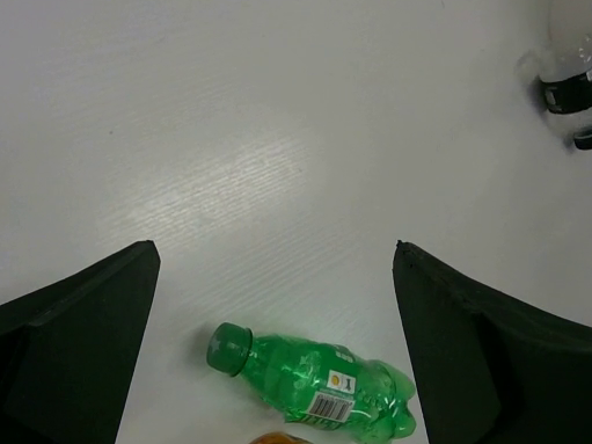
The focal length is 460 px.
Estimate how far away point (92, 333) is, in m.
0.103
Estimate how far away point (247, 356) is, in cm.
28.8
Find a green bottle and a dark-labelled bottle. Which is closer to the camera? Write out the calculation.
Green bottle: at (316, 387), depth ≈ 29.0 cm
Dark-labelled bottle: at (576, 92), depth ≈ 51.1 cm
Comparison: 29.0 < 51.1
Closer to the camera: green bottle
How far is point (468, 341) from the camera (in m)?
0.087
